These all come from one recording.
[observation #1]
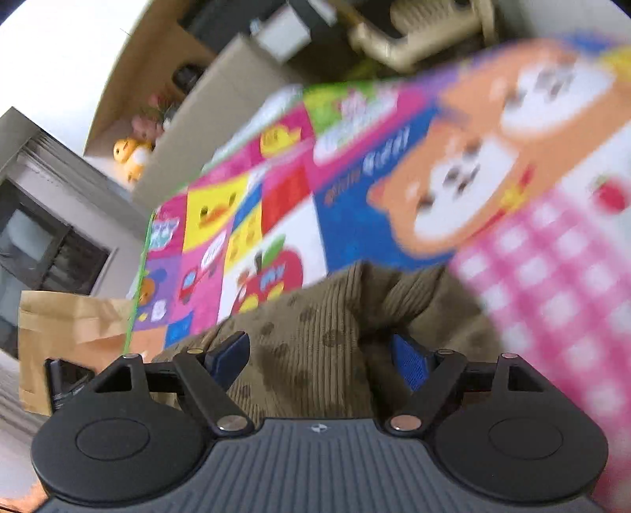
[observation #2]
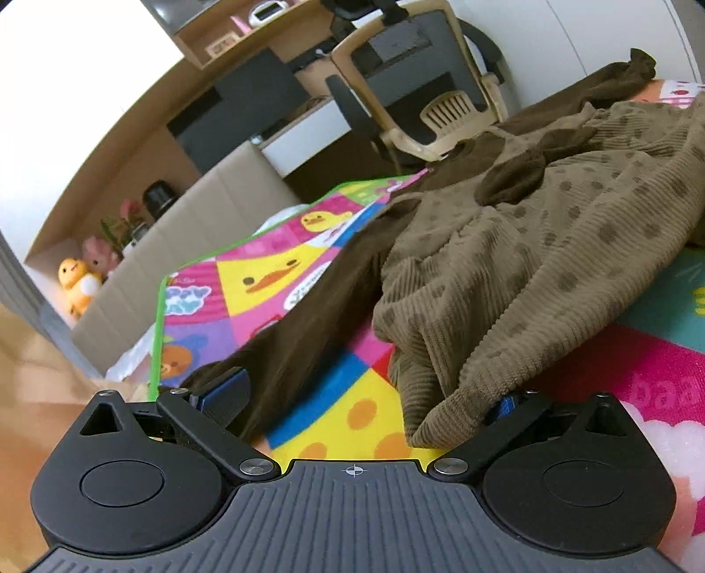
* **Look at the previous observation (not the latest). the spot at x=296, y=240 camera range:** 34.3 cm.
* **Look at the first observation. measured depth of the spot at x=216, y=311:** 41.2 cm.
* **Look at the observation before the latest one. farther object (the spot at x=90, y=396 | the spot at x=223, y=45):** The spot at x=223, y=45.
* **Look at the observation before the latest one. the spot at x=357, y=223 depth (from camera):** 27.5 cm.
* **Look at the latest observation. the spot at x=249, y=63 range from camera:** 142.1 cm.
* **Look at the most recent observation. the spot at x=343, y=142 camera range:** 145.0 cm.
